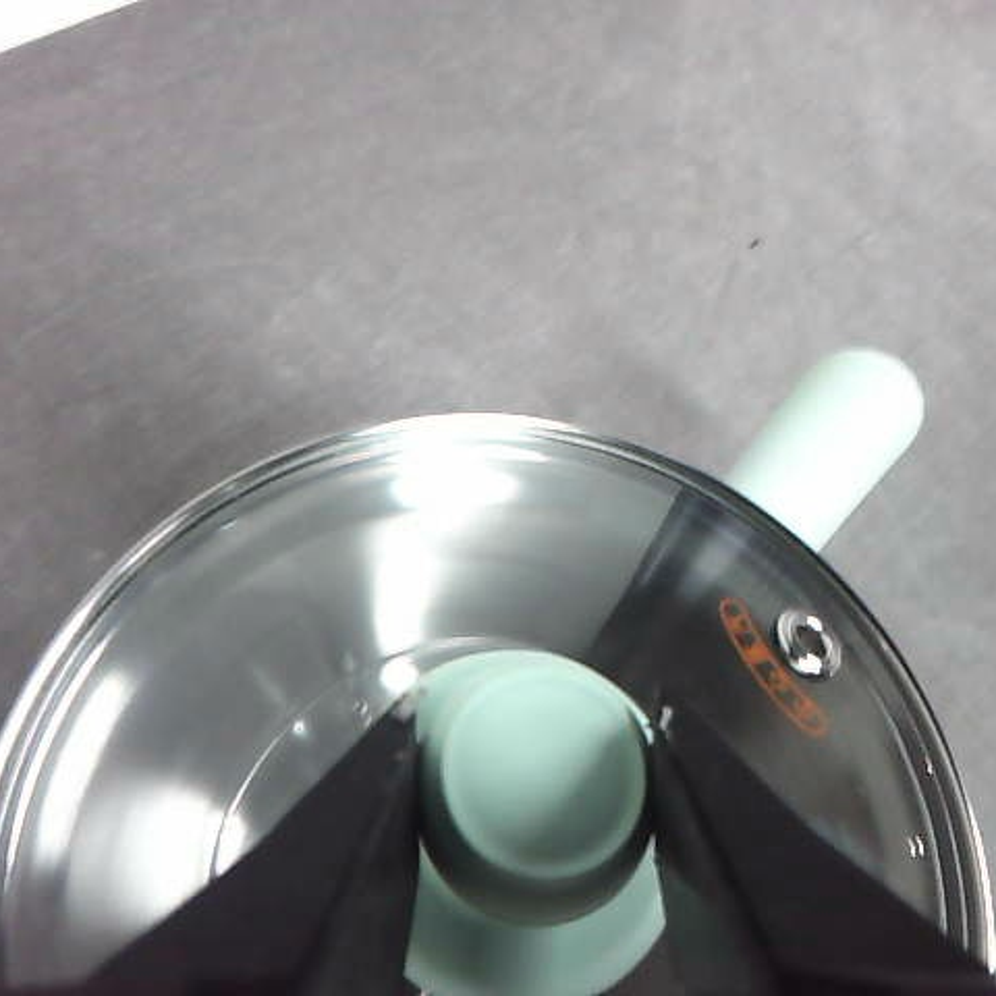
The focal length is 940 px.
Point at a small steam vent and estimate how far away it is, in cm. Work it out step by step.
Position in the image: (810, 644)
Opposite edges: (779, 617), (834, 673)
Apparent size = √((834 - 779)² + (673 - 617)²) = 78 px
Real size ≈ 1.4 cm
Depth = focal length × real size / apparent size = 940 × 1.4 / 78 = 16.9 cm
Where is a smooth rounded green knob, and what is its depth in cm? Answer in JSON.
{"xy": [536, 772], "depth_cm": 10.5}
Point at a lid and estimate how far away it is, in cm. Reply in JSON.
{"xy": [270, 685], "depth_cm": 17.4}
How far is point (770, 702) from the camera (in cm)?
17.3
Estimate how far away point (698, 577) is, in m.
0.181
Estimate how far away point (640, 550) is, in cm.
18.3
